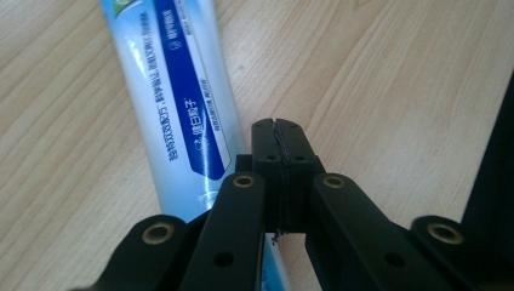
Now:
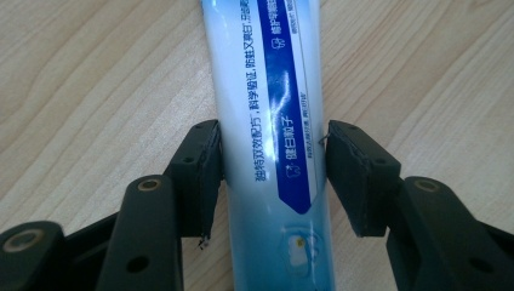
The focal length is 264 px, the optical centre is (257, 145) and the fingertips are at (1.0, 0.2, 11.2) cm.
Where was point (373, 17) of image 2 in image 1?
[276, 22]
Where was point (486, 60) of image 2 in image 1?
[378, 44]
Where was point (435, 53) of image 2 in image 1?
[334, 44]
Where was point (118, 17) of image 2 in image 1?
[44, 52]
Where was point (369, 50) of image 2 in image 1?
[276, 48]
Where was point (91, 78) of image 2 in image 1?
[18, 107]
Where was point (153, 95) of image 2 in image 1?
[80, 113]
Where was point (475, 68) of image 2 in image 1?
[371, 52]
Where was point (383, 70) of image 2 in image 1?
[292, 63]
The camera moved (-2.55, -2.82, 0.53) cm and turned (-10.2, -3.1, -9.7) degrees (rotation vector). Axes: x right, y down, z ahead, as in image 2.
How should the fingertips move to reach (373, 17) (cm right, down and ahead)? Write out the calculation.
In image 1: (276, 22)
Lens distortion: small
Corrected for the turn = (276, 22) rotated by (10.2, 3.1, 9.7) degrees = (320, -35)
Shift in x = 320 - 373 = -53 px
Pixels from centre = 320 - 257 = 63 px
Depth = (focal length × move right - pixels from centre × move ahead) / shift = (264 × (-2.55) - 63 × 0.53) / (-53) = (-673.2 - 33.39) / (-53) = -706.59 / (-53) = 13.3 cm
Right of the camera = (x - centre x) × depth / focal length = (373 - 257) × 13.3 / 264 = 5.8 cm
Down from the camera = (y - centre y) × depth / focal length = (17 - 145) × 13.3 / 264 = -6.4 cm
From the fingertips = (right, down, depth) - fingertips = (5.8, -6.4, 13.3) - (1.0, 0.2, 11.2) = (4.8, -6.6, 2.1) cm
Between the fingers? no
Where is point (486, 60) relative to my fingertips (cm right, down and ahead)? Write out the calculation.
In image 1: (378, 44)
Lens distortion: small
Corrected for the turn = (378, 44) rotated by (10.2, 3.1, 9.7) degrees = (428, 8)
Shift in x = 428 - 486 = -58 px
Pixels from centre = 428 - 257 = 171 px
Depth = (focal length × move right - pixels from centre × move ahead) / shift = (264 × (-2.55) - 171 × 0.53) / (-58) = (-673.2 - 90.63) / (-58) = -763.83 / (-58) = 13.2 cm
Right of the camera ≈ 11.6 cm
Down from the camera ≈ -4.3 cm
From the fingertips = (right, down, depth) - fingertips = (11.6, -4.3, 13.2) - (1.0, 0.2, 11.2) = (10.6, -4.5, 2.0) cm
Between the fingers? no
